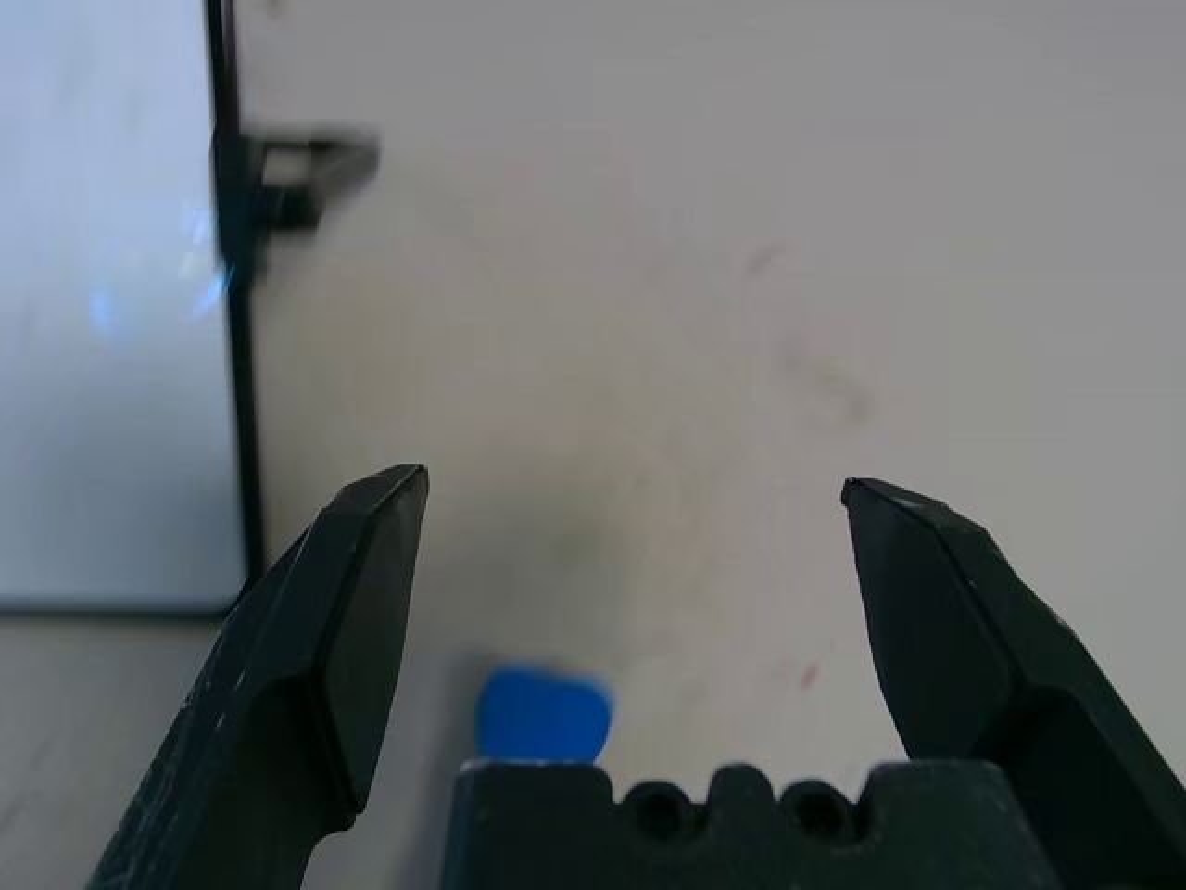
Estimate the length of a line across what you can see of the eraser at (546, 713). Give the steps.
Real size ≈ 3.5 cm
Edges: (475, 711), (612, 715)
Apparent size = √((612 − 475)² + (715 − 711)²) = 137 px
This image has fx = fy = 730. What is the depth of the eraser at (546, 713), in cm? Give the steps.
Depth = focal length × real size ÷ apparent size = 730 × 3.5 ÷ 137 = 18.6 cm
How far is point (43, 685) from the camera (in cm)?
18.6
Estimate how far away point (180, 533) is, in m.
0.191
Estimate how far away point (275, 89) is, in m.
0.187
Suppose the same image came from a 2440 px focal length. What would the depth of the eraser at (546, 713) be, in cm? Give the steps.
Depth = focal length × real size ÷ apparent size = 2440 × 3.5 ÷ 137 = 62.3 cm
